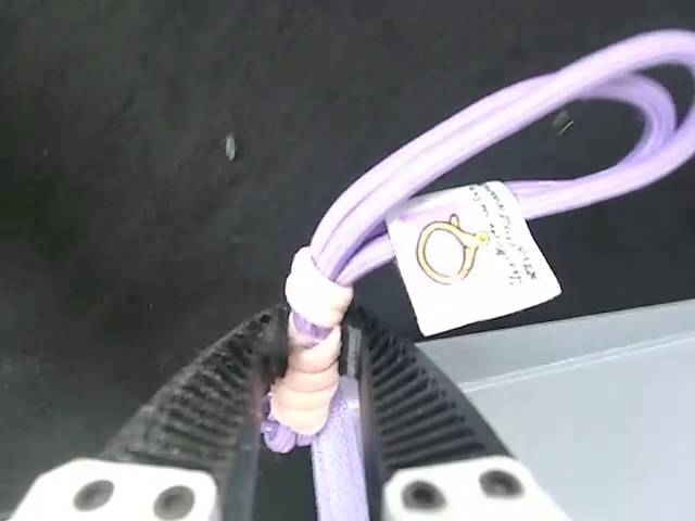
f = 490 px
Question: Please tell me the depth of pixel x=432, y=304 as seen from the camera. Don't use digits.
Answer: Eleven centimetres.

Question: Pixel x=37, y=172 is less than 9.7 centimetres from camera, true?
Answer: No.

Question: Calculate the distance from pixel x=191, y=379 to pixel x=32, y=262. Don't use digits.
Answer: Sixteen centimetres.

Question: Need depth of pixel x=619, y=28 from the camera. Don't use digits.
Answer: Twenty centimetres.

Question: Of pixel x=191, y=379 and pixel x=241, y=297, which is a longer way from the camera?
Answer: Pixel x=241, y=297.

